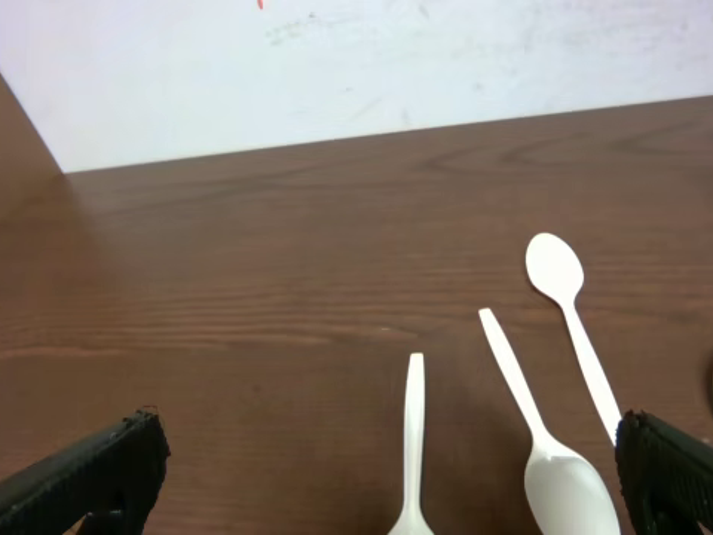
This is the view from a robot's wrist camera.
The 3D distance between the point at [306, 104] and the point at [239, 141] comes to 10.3 cm.
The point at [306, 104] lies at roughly 57.3 cm from the camera.
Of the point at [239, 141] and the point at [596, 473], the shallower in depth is the point at [596, 473].
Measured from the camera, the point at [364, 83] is 54.9 cm away.
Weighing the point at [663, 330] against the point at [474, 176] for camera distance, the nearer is the point at [663, 330].
